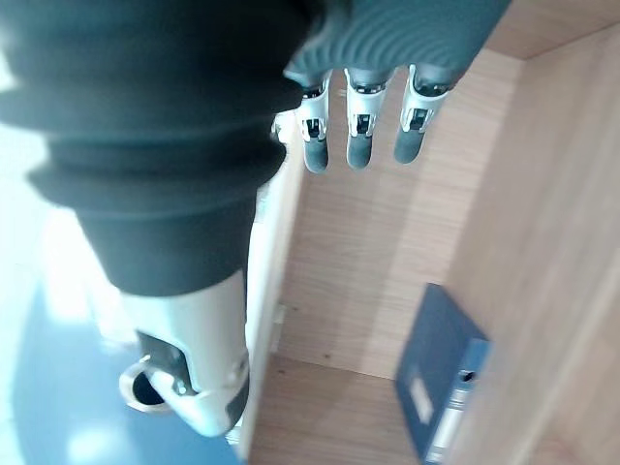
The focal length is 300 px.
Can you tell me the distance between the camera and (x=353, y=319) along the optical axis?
0.622m

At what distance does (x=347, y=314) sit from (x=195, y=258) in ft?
1.886

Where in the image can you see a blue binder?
(449, 387)

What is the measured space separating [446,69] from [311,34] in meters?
0.061

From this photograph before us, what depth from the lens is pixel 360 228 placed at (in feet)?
1.867

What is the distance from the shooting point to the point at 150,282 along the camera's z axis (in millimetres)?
76

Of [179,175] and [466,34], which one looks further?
[466,34]

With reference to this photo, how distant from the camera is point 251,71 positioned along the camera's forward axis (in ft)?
0.184

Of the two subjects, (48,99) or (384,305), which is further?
(384,305)

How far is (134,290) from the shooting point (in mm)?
77

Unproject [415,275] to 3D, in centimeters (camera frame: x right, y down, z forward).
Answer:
(23.2, 5.5, 59.3)

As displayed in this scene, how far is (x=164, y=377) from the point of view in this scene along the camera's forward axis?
0.100 metres

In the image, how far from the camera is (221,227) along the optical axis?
0.074 metres

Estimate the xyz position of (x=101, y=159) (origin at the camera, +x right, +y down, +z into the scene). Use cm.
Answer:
(-3.5, -1.6, 5.6)

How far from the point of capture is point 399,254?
1.908ft

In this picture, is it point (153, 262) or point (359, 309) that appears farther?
point (359, 309)

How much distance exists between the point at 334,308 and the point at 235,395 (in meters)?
0.515

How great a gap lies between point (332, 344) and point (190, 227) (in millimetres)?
616
